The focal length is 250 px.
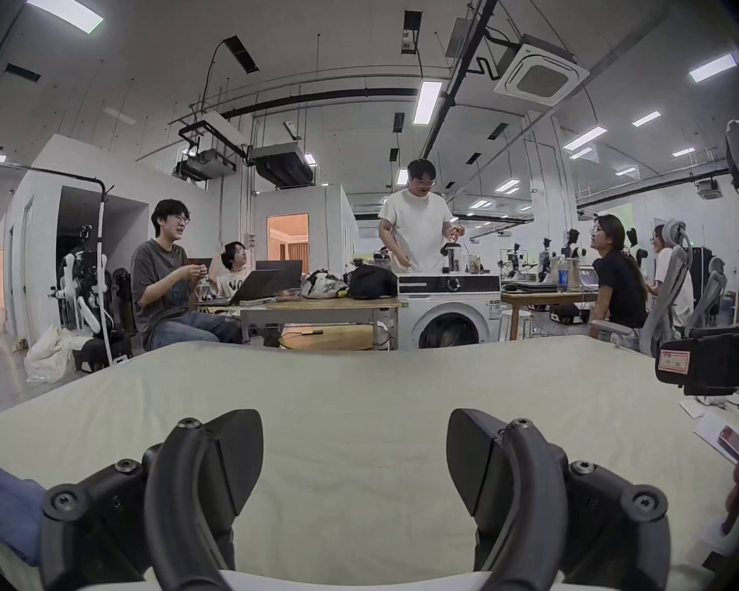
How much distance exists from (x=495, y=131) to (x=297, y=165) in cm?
605.9

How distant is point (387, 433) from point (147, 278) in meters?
1.423

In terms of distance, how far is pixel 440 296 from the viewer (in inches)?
49.79

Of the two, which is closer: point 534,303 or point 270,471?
point 270,471

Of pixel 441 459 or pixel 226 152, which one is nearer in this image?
pixel 441 459

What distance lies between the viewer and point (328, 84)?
3988 mm

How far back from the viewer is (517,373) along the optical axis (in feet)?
2.134

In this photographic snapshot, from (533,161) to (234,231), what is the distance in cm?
783.0

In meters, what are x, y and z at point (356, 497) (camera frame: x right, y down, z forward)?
(-0.012, 0.268, 0.265)

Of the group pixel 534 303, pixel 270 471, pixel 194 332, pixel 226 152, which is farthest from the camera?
pixel 226 152

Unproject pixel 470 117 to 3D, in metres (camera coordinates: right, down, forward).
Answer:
(2.895, -4.912, 5.551)

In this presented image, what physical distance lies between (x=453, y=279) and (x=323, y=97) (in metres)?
3.652

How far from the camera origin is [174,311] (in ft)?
3.770

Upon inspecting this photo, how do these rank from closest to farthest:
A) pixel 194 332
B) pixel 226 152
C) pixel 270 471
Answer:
pixel 270 471, pixel 194 332, pixel 226 152

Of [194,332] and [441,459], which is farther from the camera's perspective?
[194,332]

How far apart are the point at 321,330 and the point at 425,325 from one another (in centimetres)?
85.2

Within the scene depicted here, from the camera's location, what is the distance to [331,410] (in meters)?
0.506

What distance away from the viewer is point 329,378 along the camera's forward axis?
2.288ft

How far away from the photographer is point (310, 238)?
6.014 meters

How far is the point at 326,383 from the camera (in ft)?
2.146

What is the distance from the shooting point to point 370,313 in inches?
49.92

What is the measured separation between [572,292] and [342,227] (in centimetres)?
558.0

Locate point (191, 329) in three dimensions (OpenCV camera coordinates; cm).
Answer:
(-91.9, 17.6, 108.7)
